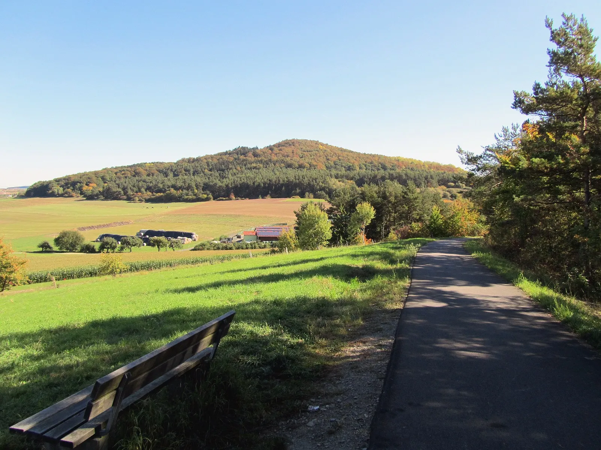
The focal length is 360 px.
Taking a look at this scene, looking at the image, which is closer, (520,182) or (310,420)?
(310,420)

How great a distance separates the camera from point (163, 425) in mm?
3375

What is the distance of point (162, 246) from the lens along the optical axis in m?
74.1

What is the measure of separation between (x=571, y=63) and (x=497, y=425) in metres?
14.6

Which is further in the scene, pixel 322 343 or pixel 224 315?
pixel 322 343

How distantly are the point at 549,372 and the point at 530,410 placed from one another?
3.85 ft

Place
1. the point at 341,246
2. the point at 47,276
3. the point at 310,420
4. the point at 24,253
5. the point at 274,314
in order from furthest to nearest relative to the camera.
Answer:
the point at 24,253 > the point at 47,276 > the point at 341,246 > the point at 274,314 > the point at 310,420

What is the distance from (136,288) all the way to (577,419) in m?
17.8

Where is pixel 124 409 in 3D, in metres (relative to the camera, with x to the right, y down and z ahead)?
(-1.59, 1.68, 3.30)

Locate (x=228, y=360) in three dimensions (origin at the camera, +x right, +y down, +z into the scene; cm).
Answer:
(-97, 184, 493)

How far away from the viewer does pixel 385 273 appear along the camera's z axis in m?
13.0

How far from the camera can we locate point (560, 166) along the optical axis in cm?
1306

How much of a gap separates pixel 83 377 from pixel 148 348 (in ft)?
3.66

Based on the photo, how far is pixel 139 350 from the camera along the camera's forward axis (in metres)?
6.12

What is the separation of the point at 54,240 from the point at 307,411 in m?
83.7

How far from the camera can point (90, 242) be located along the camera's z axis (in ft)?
242

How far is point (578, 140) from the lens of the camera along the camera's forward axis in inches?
525

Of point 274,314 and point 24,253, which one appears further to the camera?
point 24,253

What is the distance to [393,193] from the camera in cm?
6988

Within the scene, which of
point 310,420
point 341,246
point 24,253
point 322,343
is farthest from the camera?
point 24,253

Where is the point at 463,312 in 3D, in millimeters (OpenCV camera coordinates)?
(3453, 1848, 7719)

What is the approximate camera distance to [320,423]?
3.81m

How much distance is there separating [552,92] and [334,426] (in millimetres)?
14530
